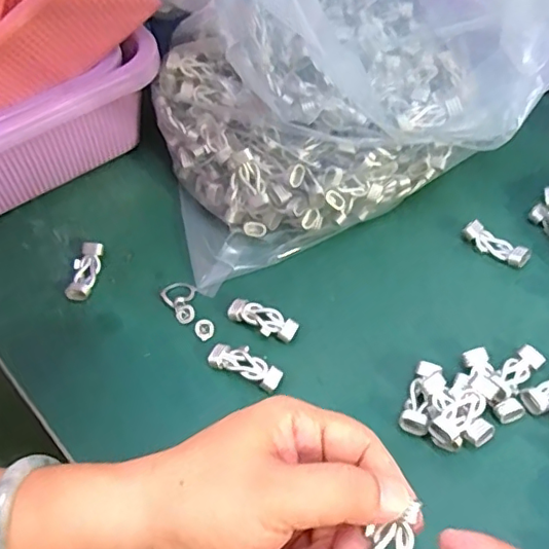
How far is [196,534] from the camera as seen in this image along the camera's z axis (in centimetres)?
20.9

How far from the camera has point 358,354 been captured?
36.2 centimetres

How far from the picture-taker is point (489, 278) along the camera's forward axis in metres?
0.393

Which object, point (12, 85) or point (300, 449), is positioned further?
point (12, 85)

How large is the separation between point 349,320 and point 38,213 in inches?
9.93

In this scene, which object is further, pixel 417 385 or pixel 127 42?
pixel 127 42

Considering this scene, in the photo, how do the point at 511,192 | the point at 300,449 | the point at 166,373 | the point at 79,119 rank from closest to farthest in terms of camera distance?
the point at 300,449 < the point at 166,373 < the point at 79,119 < the point at 511,192

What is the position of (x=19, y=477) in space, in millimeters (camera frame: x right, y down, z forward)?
(-107, 85, 241)

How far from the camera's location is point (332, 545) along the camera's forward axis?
9.32 inches

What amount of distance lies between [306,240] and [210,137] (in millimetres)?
101

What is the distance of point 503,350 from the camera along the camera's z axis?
1.184ft

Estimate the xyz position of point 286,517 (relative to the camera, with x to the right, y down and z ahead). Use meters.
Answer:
(0.004, 0.088, 0.212)

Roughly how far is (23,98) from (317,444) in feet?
0.979

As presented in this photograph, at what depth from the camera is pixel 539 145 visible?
1.548ft

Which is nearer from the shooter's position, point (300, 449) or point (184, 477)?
point (184, 477)

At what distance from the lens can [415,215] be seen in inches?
16.93

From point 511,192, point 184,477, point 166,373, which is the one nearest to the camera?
point 184,477

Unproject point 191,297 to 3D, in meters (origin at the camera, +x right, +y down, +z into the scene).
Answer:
(-0.056, 0.016, 0.389)

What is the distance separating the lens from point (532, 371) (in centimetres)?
34.6

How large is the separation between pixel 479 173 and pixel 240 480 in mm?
331

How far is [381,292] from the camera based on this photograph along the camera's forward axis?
1.278 ft

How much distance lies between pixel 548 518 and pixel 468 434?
55mm

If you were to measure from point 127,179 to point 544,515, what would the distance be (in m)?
0.367
